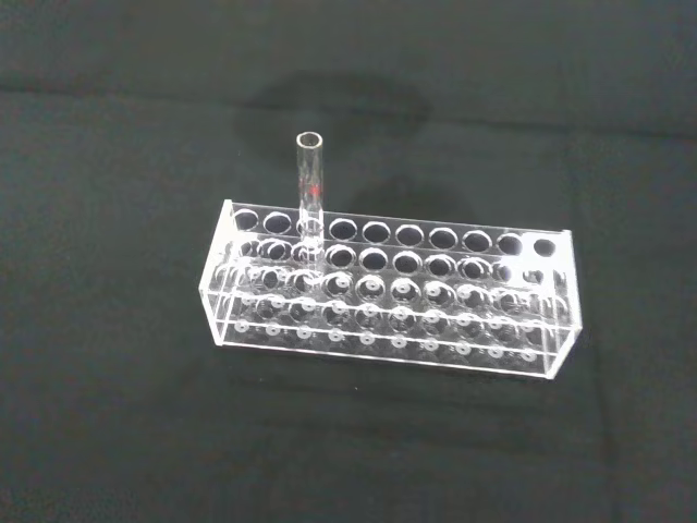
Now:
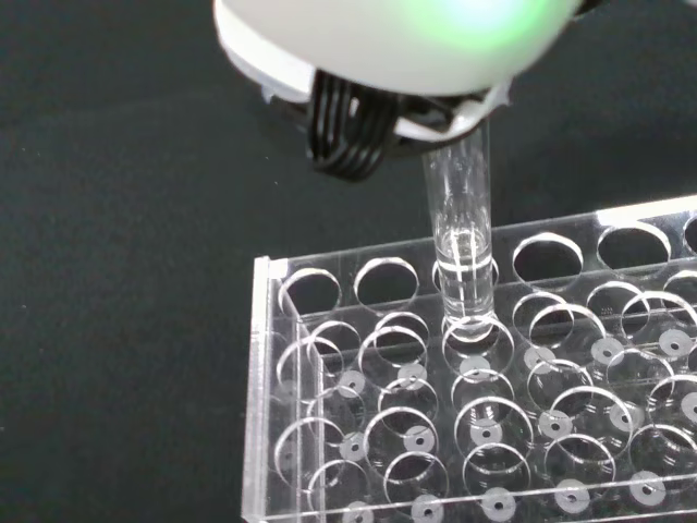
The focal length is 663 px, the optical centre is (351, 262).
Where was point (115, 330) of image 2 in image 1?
[139, 223]
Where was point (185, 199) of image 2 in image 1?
[190, 165]
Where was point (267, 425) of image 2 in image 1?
[215, 263]
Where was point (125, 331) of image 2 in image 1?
[144, 225]
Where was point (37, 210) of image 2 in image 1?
[103, 149]
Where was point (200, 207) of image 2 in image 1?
[197, 171]
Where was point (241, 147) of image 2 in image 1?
[227, 144]
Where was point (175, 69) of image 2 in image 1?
[199, 87]
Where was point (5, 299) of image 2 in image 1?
[79, 193]
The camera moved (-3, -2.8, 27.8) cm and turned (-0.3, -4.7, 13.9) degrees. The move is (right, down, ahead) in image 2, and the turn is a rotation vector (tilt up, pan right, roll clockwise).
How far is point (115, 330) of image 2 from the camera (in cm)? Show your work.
Same point in image 1: (139, 223)
Lens distortion: small
Without the rotation = (139, 223) rotated by (0.3, 4.7, -13.9) degrees = (194, 265)
Shift in x = 194 - 115 = 79 px
Pixels from centre = 194 - 351 = -157 px
Depth = (focal length * move right - pixels from centre * move ahead) / shift = (663 * (-3) - (-157) * 27.8) / 79 = (-1989 - (-4364.6)) / 79 = 2375.6 / 79 = 30.1 cm
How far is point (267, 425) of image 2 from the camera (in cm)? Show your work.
Same point in image 1: (215, 263)
Lens distortion: small
Without the rotation = (215, 263) rotated by (0.3, 4.7, -13.9) degrees = (274, 285)
Shift in y = 285 - 425 = -140 px
Pixels from centre = 285 - 262 = 23 px
Depth = (focal length * move down - pixels from centre * move ahead) / shift = (663 * (-2.8) - 23 * 27.8) / (-140) = (-1856.4 - 639.4) / (-140) = -2495.8 / (-140) = 17.8 cm
